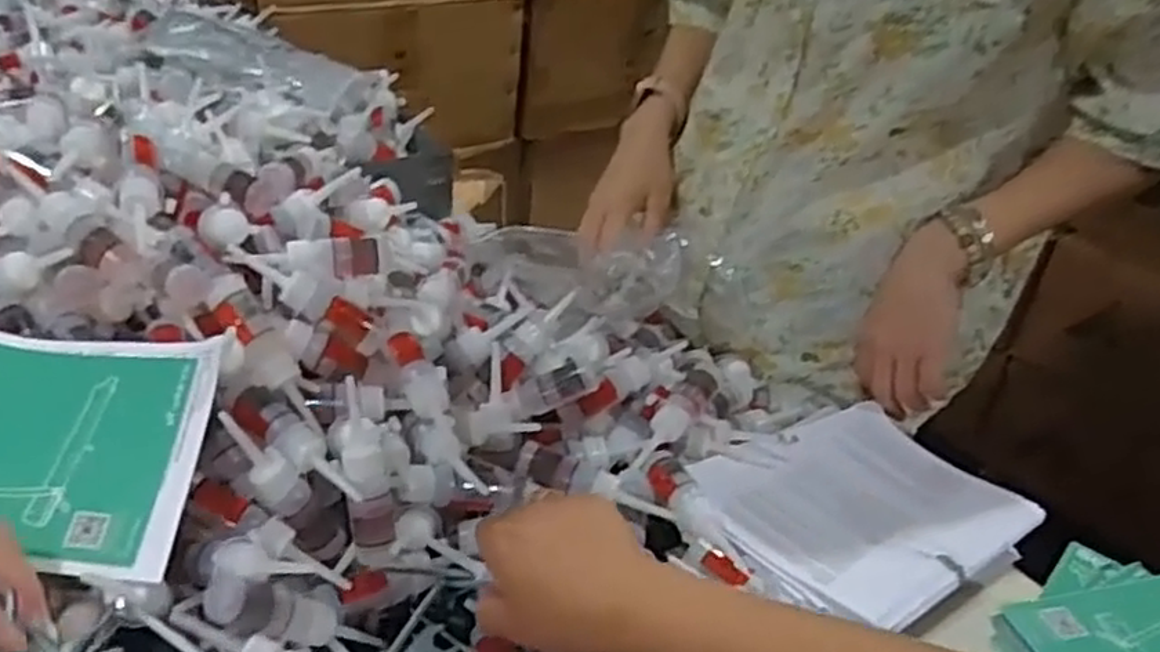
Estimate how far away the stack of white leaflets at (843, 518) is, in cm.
66.9
